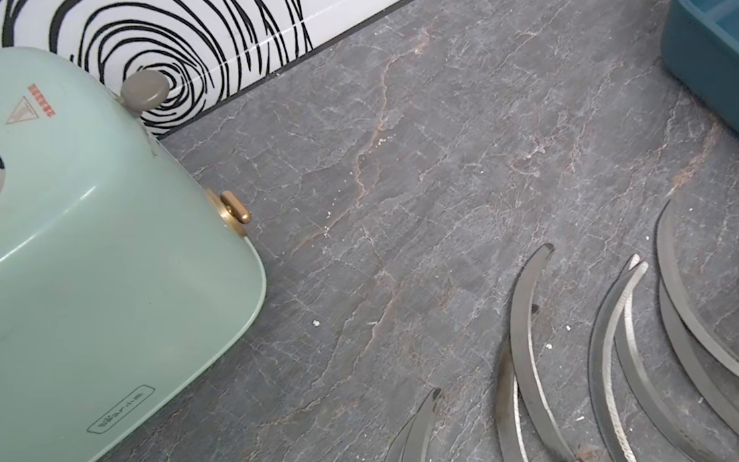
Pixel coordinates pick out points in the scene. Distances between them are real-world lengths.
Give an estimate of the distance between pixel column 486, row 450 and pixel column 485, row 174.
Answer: 215 millimeters
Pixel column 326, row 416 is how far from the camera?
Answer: 319 millimeters
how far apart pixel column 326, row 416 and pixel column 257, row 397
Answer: 53 millimeters
